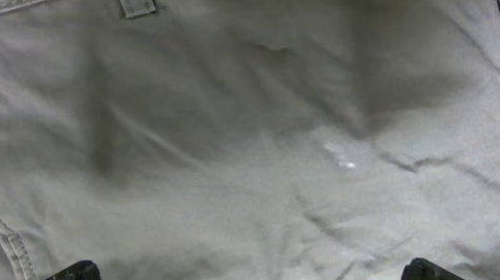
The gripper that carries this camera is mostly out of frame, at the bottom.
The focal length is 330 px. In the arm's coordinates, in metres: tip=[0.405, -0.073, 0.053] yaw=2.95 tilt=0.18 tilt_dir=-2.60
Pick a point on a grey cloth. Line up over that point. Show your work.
Grey cloth: pixel (246, 137)
Where the gripper would land: (234, 188)
Gap right in the image ≈ 0.005 m
Gap up in the image ≈ 0.024 m
Image right, in the arm's axes = (cos(yaw), sin(yaw)) = (cos(2.95), sin(2.95)) = (-0.982, 0.190)
Image up, in the arm's axes = (-sin(yaw), cos(yaw)) = (-0.190, -0.982)
Move = gap right × image right + gap up × image up = 0.005 × (-0.982, 0.190) + 0.024 × (-0.190, -0.982) = (-0.009, -0.023) m
Target = tip + move = (0.405, -0.073) + (-0.009, -0.023) = (0.396, -0.096) m
Distance to move = √((-0.009)² + (-0.023)²) = 0.025 m
Already lined up (within 0.02 m)? 0.025 ≥ 0.02, so no
